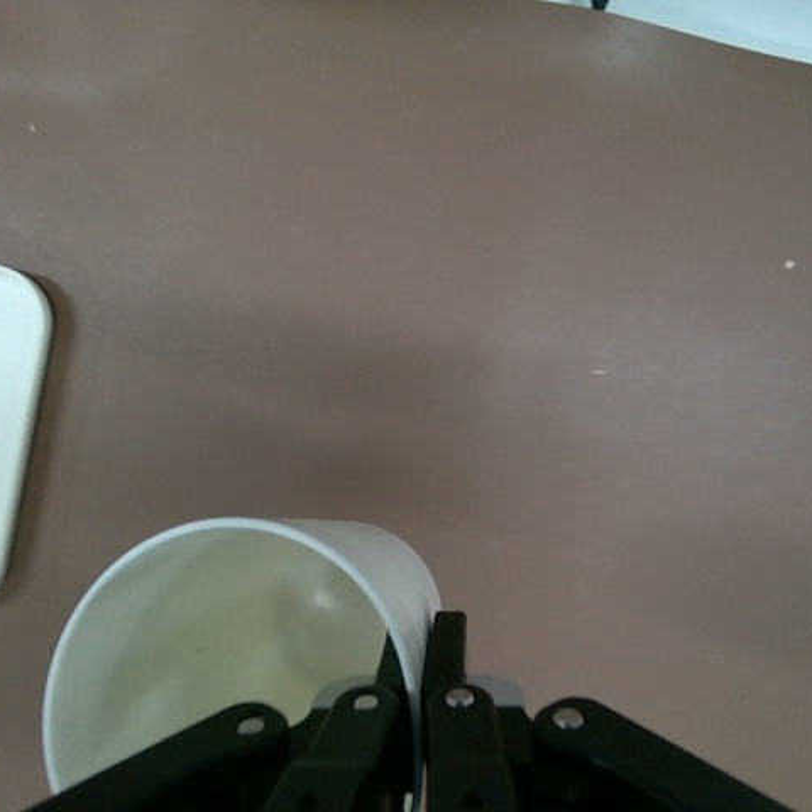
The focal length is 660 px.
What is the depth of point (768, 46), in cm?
37.8
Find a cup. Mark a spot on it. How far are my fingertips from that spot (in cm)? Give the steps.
Where the fingertips would meet: pixel (427, 647), depth ~ 16.4 cm
Cup: pixel (220, 613), depth ~ 17.7 cm
Ahead = object depth - fingertip depth = 17.7 - 16.4 = 1.3 cm
Right of the fingertips ~ -5.7 cm
Down from the fingertips ~ -0.4 cm
Straight-line distance = sqrt(ahead**2 + right**2 + down**2) = sqrt(1.3**2 + (-5.7)**2 + (-0.4)**2) = 5.9 cm
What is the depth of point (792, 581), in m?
0.390
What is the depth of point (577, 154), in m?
0.387
